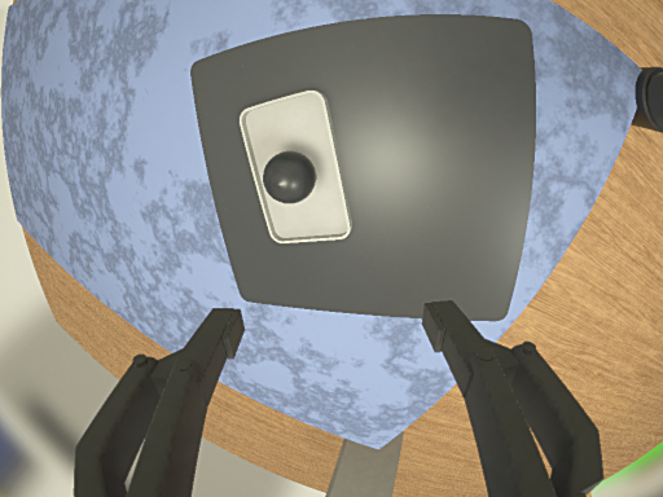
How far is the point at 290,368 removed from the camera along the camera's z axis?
602 mm

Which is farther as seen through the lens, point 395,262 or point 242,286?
point 242,286

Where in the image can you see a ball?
[289,177]

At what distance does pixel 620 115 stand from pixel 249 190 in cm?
54.0

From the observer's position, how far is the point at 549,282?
114.1 cm

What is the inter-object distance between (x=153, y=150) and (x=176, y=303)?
35.1cm

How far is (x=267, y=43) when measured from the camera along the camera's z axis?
0.32 metres

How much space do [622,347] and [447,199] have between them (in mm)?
1936

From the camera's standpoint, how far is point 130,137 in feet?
1.47

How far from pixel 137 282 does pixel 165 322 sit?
127 millimetres

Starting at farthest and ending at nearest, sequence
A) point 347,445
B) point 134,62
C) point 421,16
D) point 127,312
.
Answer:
point 347,445 → point 127,312 → point 134,62 → point 421,16

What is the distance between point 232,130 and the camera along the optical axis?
15.35 inches

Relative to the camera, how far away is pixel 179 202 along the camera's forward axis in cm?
47.9

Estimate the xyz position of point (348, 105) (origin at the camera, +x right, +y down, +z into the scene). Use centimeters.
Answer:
(2.1, -17.4, 33.4)

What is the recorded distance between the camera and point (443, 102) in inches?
11.88

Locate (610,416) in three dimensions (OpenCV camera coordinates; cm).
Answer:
(227.8, 136.9, 138.3)

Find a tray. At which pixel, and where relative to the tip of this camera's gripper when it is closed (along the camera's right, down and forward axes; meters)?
[319,143], offset (-0.016, -0.159, 0.261)

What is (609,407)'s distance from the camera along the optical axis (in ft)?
4.42

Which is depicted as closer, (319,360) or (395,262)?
(395,262)
